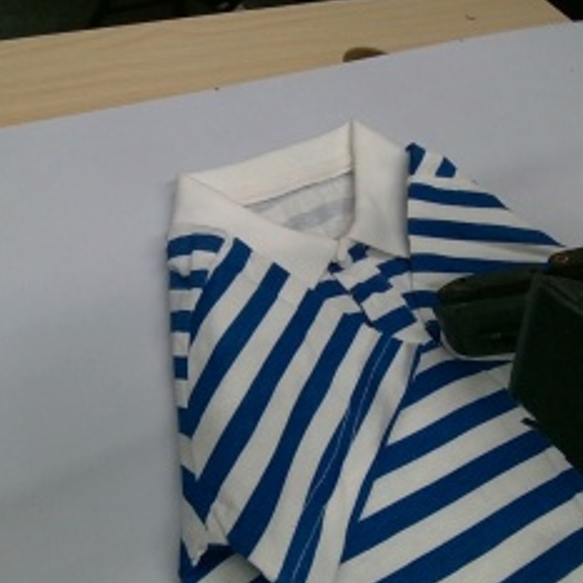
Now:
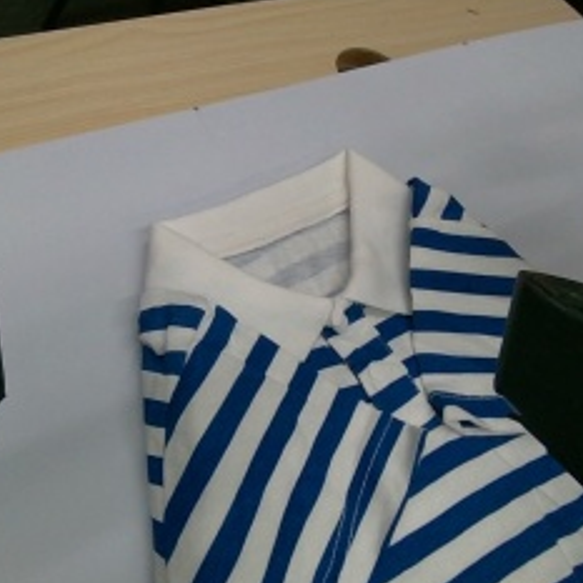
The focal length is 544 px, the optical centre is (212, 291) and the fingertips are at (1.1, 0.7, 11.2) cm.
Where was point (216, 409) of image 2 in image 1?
[233, 318]
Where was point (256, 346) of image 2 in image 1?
[269, 272]
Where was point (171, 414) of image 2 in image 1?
[194, 321]
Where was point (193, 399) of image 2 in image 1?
[213, 309]
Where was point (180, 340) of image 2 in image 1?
[203, 261]
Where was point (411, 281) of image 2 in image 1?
[409, 229]
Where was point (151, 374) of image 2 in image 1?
[177, 291]
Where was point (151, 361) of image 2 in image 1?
[177, 283]
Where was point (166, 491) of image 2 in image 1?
[189, 385]
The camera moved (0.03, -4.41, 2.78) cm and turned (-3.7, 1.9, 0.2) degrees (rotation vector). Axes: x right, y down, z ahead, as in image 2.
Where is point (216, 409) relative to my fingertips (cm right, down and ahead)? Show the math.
In image 1: (233, 318)
Lens distortion: small
With the camera's turn undone = (233, 318) rotated by (3.7, -1.9, -0.2) degrees = (215, 283)
Parallax in y = 283 - 409 = -126 px
Pixels from centre = 283 - 291 = -8 px
Depth = (focal length * move down - pixels from centre * move ahead) / parallax = (544 * (-4.41) - (-8) * 2.78) / (-126) = (-2399.04 - (-22.24)) / (-126) = -2376.8 / (-126) = 18.9 cm
Right of the camera = (x - centre x) * depth / focal length = (216 - 212) * 18.9 / 544 = 0.1 cm
Down from the camera = (y - centre y) * depth / focal length = (409 - 291) * 18.9 / 544 = 4.1 cm
Offset = (right, down, depth) - fingertips = (0.1, 4.1, 18.9) - (1.1, 0.7, 11.2) = (-1.0, 3.4, 7.7) cm
Between the fingers? no
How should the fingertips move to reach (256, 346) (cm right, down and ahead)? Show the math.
In image 1: (269, 272)
Lens distortion: small
With the camera's turn undone = (269, 272) rotated by (3.7, -1.9, -0.2) degrees = (251, 237)
Parallax in y = 237 - 346 = -109 px
Pixels from centre = 237 - 291 = -54 px
Depth = (focal length * move down - pixels from centre * move ahead) / parallax = (544 * (-4.41) - (-54) * 2.78) / (-109) = (-2399.04 - (-150.12)) / (-109) = -2248.92 / (-109) = 20.6 cm
Right of the camera = (x - centre x) * depth / focal length = (256 - 212) * 20.6 / 544 = 1.7 cm
Down from the camera = (y - centre y) * depth / focal length = (346 - 291) * 20.6 / 544 = 2.1 cm
Offset = (right, down, depth) - fingertips = (1.7, 2.1, 20.6) - (1.1, 0.7, 11.2) = (0.6, 1.4, 9.4) cm
Between the fingers? no
